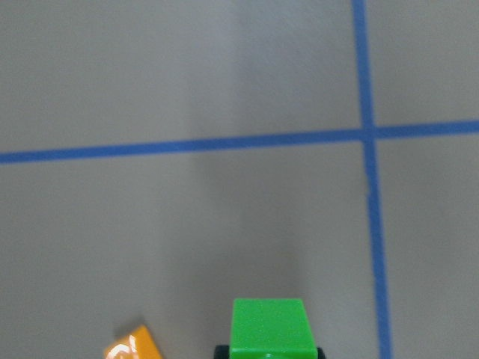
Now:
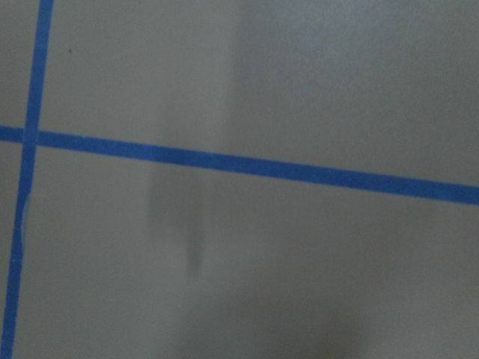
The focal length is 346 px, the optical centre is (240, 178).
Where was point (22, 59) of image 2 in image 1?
out of view
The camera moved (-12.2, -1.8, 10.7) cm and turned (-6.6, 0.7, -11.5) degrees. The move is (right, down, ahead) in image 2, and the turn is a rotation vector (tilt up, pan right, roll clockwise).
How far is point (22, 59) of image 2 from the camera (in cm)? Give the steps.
In image 1: out of view, so can't triangulate
Depth by eye ≈ 22.7 cm
